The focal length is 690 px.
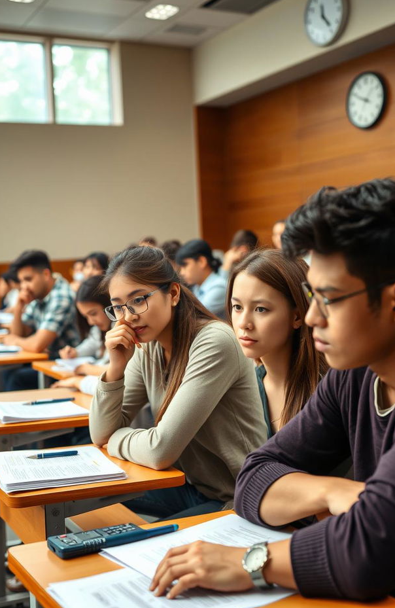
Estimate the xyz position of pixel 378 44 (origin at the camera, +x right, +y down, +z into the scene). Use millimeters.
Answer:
(1648, -2360, 6293)

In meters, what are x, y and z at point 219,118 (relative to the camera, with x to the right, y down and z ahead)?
(0.29, -2.43, 9.07)

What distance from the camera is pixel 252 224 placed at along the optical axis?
8567 millimetres

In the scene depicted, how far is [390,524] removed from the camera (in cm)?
101

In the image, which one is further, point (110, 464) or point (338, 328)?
point (110, 464)

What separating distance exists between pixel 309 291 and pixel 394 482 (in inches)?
13.5

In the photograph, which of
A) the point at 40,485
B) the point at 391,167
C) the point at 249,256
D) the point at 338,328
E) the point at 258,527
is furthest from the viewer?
the point at 391,167

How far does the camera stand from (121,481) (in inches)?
68.3

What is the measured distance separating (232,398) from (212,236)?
7.14 meters

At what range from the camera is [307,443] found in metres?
1.38

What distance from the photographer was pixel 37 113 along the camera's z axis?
8.31 meters

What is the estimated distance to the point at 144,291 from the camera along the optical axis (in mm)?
2177

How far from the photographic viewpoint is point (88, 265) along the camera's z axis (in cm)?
530

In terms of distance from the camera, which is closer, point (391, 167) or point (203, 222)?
point (391, 167)

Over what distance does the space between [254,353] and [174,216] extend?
727cm

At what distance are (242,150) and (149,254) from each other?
6.72m

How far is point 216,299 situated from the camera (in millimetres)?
5027

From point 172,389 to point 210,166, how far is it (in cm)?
733

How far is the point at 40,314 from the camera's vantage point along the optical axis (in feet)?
16.6

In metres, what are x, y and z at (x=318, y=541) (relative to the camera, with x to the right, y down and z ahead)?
(0.19, 0.37, 1.07)

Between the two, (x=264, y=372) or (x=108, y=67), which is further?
(x=108, y=67)

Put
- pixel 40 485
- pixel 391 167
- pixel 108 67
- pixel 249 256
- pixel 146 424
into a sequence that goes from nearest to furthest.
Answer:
pixel 40 485
pixel 249 256
pixel 146 424
pixel 391 167
pixel 108 67

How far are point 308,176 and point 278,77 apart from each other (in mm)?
1110
